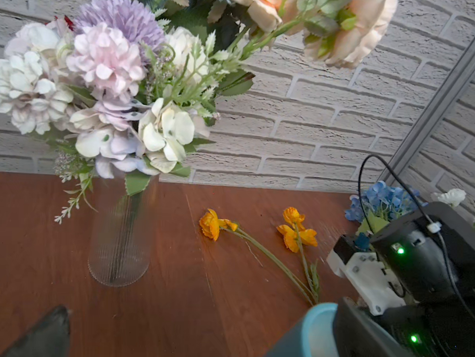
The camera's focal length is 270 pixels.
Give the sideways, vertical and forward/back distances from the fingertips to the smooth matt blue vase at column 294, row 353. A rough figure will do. right: 5cm, down: 7cm, forward: 2cm
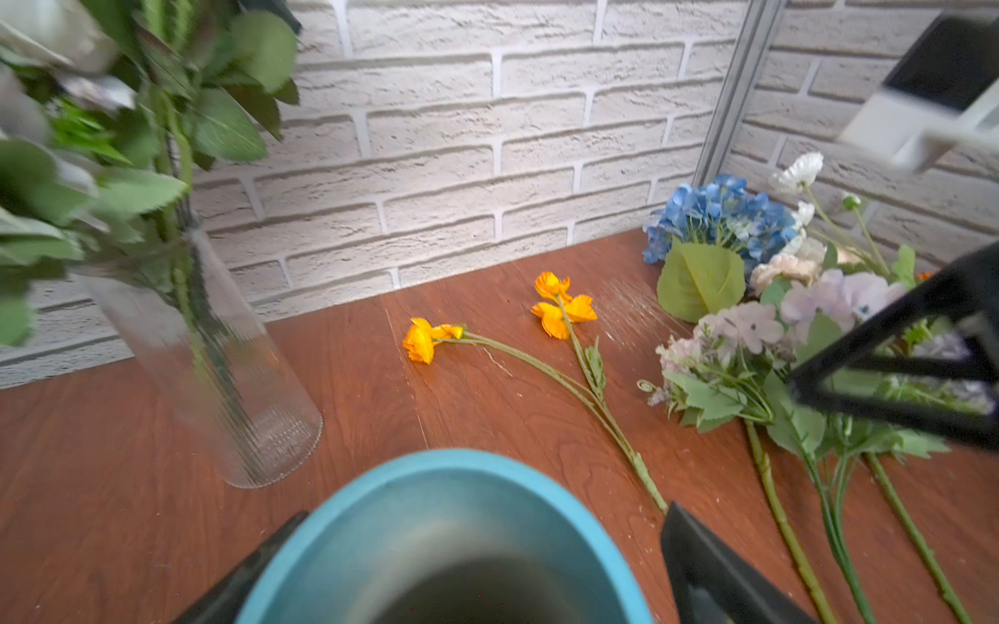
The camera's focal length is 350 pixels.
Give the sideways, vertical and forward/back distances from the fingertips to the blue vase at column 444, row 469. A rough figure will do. left: 1cm, up: 2cm, back: 0cm
